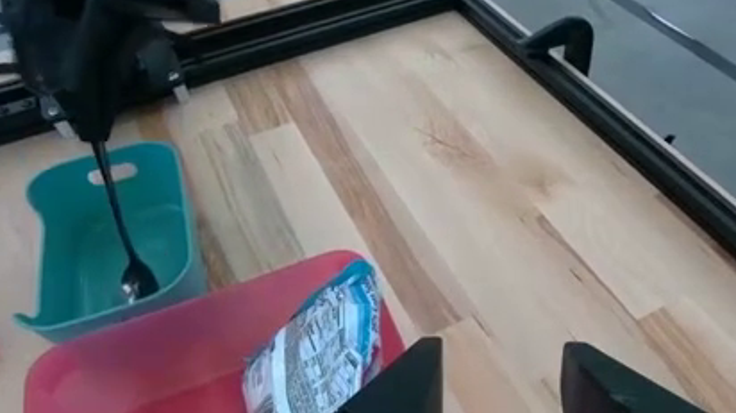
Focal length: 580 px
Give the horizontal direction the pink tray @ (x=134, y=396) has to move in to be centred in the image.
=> Right
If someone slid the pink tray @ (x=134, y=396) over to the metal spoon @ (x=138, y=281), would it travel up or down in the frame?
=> Up
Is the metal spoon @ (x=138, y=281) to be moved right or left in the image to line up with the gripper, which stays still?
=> Right
